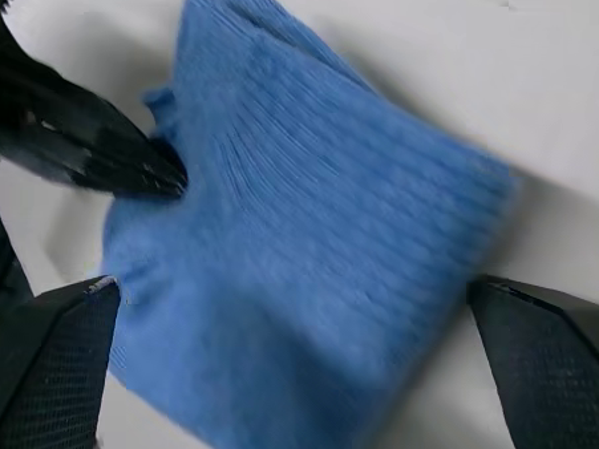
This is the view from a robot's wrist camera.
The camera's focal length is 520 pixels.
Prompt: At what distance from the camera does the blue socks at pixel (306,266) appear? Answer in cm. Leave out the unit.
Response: 11.1

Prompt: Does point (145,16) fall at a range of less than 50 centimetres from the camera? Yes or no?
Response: Yes

